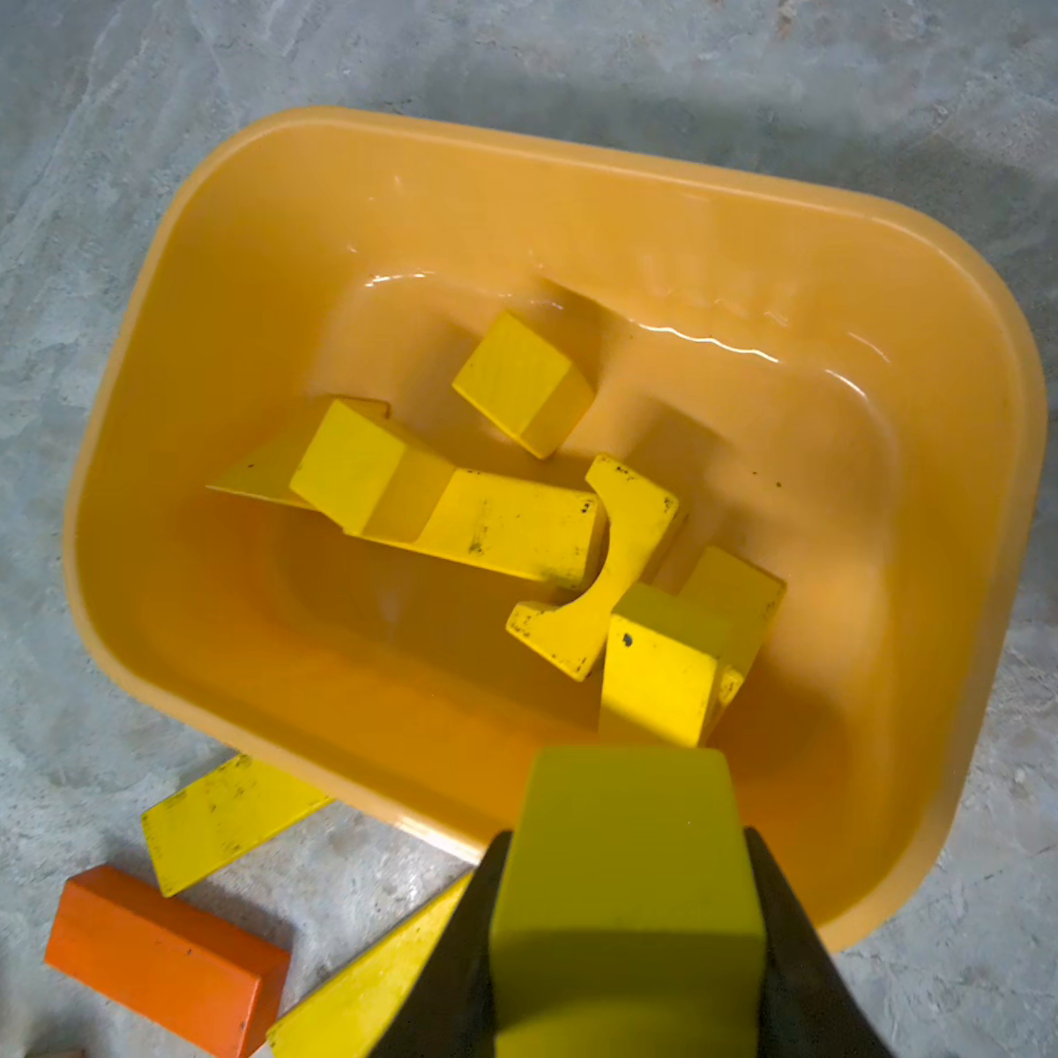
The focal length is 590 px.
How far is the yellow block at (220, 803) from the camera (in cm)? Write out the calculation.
True span ≈ 3.0 cm
Endpoints: (205, 776), (249, 851)
Span in the image = √((249 − 205)² + (851 − 776)²) = 87 px
Distance = focal length × true span / span in the image = 590 × 3.0 / 87 = 20.3 cm
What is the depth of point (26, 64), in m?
0.28
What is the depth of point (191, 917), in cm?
21.2
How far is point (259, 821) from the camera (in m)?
0.20
